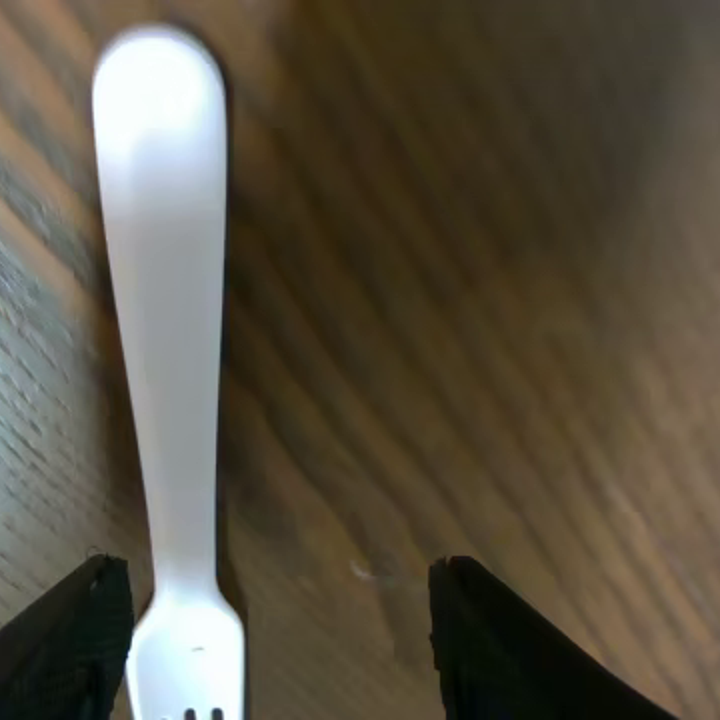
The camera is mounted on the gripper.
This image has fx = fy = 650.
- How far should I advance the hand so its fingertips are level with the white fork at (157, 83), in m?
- About 0.050 meters
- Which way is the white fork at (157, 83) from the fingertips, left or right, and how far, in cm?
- 1.9 centimeters left
